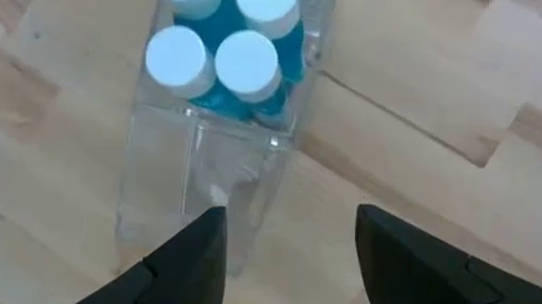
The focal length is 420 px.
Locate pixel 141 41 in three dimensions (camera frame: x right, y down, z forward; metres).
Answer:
(-0.079, -0.067, 0.252)

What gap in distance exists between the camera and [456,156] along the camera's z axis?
0.760ft

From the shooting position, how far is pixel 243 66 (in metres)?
0.147

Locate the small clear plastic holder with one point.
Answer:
[204, 160]

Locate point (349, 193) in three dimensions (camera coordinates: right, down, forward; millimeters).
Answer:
(43, 23, 236)

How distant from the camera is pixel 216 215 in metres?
0.098

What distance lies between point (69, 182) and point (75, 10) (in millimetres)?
107

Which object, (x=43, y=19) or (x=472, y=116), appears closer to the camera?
(x=472, y=116)

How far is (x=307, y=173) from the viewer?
239 mm

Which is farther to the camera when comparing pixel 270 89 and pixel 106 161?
pixel 106 161

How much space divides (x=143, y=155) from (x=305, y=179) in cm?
9.7

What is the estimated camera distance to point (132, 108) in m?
0.250

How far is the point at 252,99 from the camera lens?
15.5cm

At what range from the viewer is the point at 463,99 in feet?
0.763

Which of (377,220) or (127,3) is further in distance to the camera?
(127,3)

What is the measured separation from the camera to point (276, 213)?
0.785ft

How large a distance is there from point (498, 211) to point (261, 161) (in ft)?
0.434

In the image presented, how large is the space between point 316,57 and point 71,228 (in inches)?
7.04
